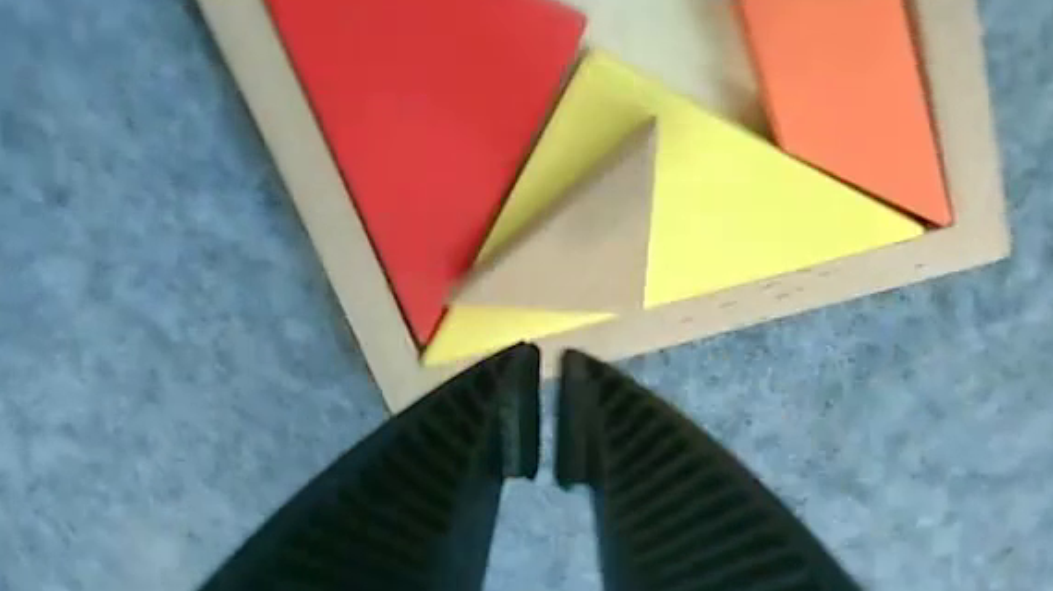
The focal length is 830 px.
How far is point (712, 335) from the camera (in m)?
0.166
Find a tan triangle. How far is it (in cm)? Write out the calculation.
Location: (580, 259)
Edges: (550, 209), (635, 309)
Apparent size = √((635 - 550)² + (309 - 209)²) = 131 px
Physical size ≈ 2.5 cm
Depth = focal length · physical size / apparent size = 830 · 2.5 / 131 = 15.8 cm
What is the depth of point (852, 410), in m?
0.171
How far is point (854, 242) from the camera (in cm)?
14.9
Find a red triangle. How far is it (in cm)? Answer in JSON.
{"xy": [429, 56], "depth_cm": 13.8}
